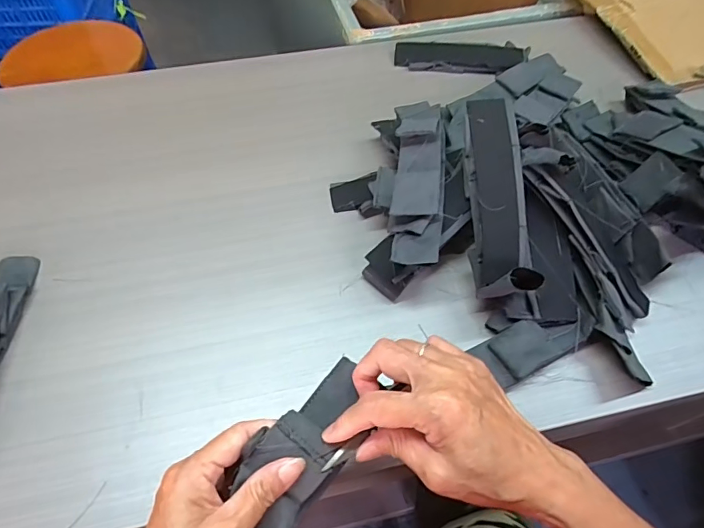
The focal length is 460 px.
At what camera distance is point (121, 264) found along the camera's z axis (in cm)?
50.4

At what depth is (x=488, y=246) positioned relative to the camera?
42.5cm

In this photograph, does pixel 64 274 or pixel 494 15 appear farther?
pixel 494 15

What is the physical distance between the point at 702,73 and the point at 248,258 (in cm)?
65.1

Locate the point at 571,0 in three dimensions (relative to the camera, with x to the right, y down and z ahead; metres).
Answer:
(0.368, -0.442, 0.756)

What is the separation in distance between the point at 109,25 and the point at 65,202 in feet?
1.98

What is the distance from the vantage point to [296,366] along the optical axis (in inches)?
16.88

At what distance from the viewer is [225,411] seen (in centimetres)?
40.6

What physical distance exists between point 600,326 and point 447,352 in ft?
0.64

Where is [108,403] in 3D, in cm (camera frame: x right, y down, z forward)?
(-22.3, 12.7, 42.0)

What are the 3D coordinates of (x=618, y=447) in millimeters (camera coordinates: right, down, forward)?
(559, 386, 946)

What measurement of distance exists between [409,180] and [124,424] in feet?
1.13

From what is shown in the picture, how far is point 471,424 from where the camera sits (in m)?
0.25

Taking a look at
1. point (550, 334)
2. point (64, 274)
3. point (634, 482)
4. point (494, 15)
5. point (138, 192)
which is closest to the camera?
point (550, 334)

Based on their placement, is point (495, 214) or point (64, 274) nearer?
point (495, 214)

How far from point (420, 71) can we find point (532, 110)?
192 millimetres

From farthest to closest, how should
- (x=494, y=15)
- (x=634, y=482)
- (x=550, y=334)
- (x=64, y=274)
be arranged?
(x=634, y=482) > (x=494, y=15) > (x=64, y=274) > (x=550, y=334)

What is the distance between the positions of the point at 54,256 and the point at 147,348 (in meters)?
0.16

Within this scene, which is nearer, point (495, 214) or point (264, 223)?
point (495, 214)

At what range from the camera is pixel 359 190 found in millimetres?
528

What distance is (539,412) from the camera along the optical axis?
403 millimetres

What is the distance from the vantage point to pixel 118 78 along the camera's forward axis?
2.232 feet

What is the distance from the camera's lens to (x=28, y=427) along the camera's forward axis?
0.40 metres
